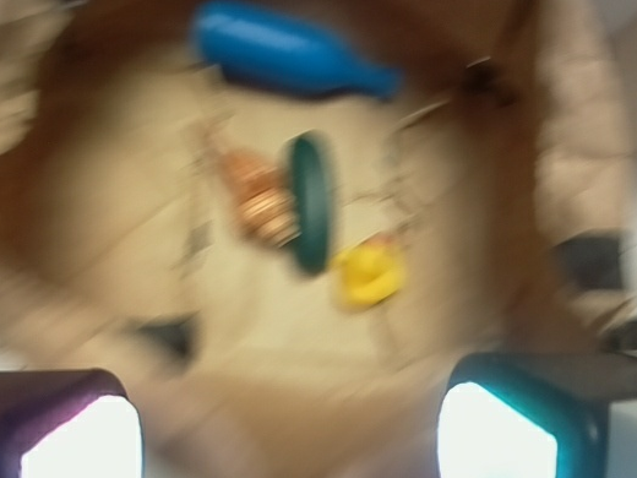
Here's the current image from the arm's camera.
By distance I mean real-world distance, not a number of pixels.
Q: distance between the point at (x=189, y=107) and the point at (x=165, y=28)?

Just about 0.050 meters.

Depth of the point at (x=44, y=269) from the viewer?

0.184 meters or so.

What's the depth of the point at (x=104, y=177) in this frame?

That's 0.204 meters.

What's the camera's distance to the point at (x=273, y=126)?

The depth is 0.234 meters.

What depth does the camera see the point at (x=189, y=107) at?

Roughly 0.224 meters from the viewpoint.

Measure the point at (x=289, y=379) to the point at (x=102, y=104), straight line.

They're about 0.181 meters apart.

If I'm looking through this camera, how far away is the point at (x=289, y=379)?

0.208 meters.

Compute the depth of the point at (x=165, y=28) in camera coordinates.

Maybe 0.225 meters.

